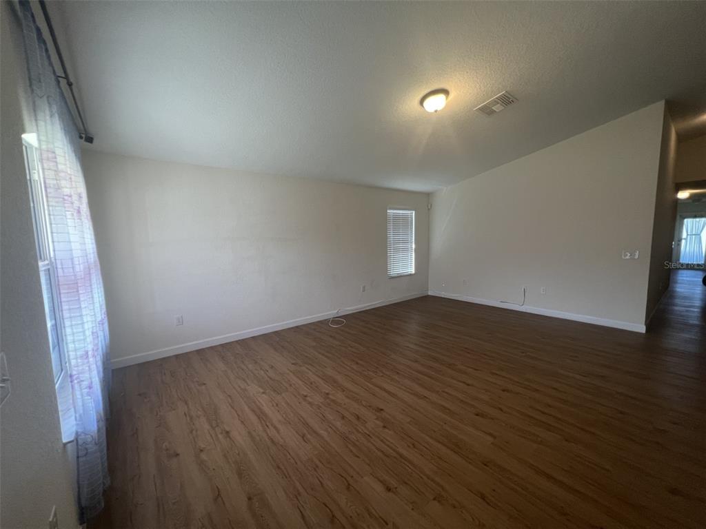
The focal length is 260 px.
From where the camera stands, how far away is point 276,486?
5.06 feet

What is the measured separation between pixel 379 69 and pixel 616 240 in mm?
4185

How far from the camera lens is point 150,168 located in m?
3.02

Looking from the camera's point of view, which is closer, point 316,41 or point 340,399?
point 316,41

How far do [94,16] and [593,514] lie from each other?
380 cm

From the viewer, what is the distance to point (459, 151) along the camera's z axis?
159 inches

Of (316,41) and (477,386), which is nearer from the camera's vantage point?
(316,41)

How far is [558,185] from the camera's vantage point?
168 inches

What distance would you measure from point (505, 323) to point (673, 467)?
273 centimetres

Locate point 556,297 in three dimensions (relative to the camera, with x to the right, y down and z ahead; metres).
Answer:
(3.45, 0.56, 4.45)

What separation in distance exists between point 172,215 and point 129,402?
201cm

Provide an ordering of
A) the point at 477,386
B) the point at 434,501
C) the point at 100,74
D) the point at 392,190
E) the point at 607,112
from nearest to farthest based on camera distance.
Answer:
the point at 434,501 < the point at 100,74 < the point at 477,386 < the point at 607,112 < the point at 392,190

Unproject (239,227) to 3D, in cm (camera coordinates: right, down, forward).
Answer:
(-157, -51, 363)

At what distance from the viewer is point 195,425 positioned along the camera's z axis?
2.06m

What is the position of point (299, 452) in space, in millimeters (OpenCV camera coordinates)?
(-364, 1280, 1788)

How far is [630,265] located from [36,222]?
20.5ft

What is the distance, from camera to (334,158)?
3.65m

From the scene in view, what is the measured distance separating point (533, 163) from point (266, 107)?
4.42 metres

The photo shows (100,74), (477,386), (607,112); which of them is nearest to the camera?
(100,74)

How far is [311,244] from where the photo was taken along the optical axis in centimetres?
436

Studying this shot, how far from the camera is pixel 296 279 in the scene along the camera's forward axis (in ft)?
13.9

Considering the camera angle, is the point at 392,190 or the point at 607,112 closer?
the point at 607,112

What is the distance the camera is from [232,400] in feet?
7.77
